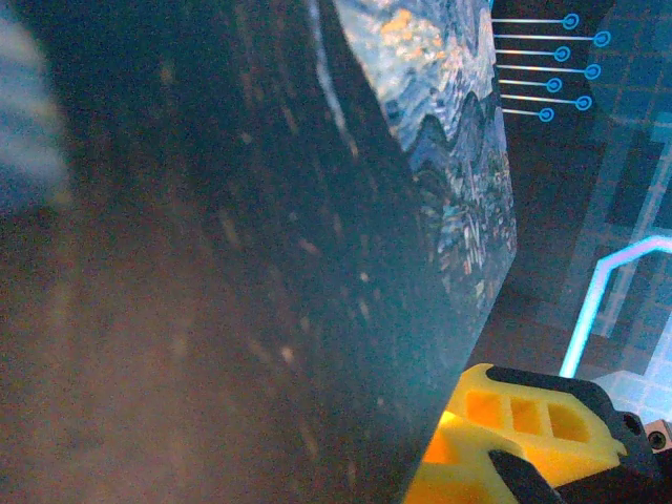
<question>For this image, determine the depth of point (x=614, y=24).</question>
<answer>about 18.9 inches</answer>
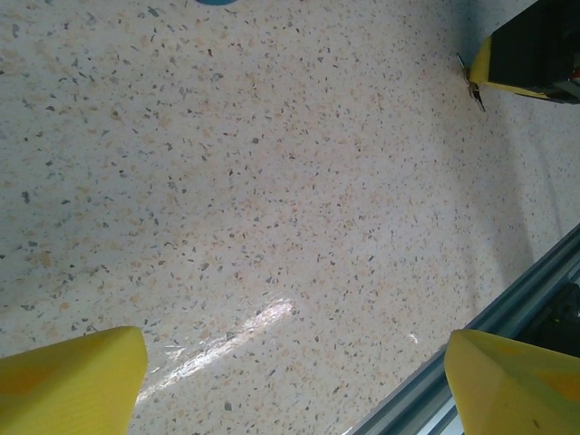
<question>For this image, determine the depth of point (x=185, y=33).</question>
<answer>about 6.6 inches</answer>
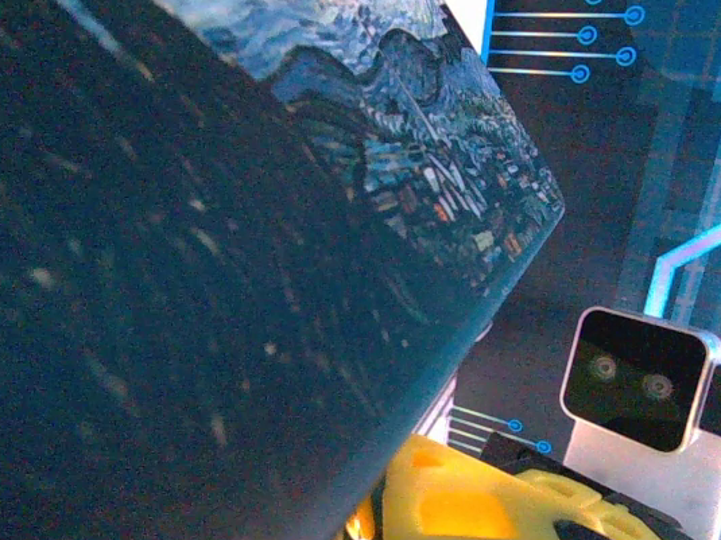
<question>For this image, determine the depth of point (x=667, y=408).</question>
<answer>about 6.8 inches</answer>
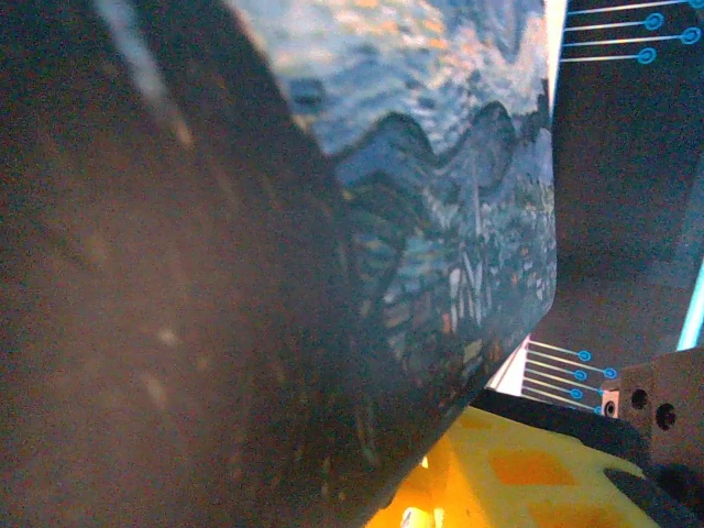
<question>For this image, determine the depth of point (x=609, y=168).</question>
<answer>about 22.7 inches</answer>
